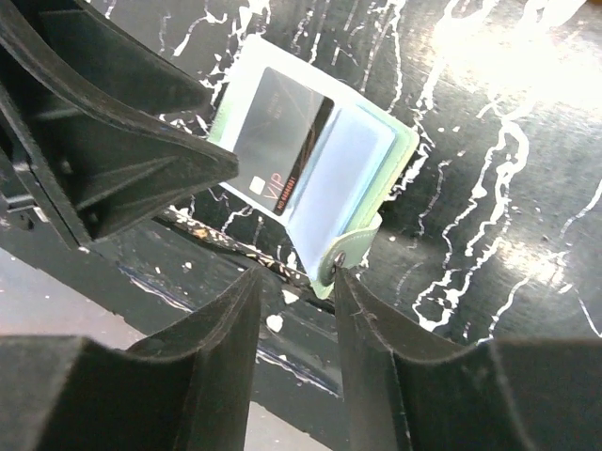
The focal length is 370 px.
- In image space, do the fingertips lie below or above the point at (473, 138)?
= below
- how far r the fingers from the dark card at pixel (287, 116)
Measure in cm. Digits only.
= 12.7
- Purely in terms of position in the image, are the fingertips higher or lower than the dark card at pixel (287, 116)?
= lower
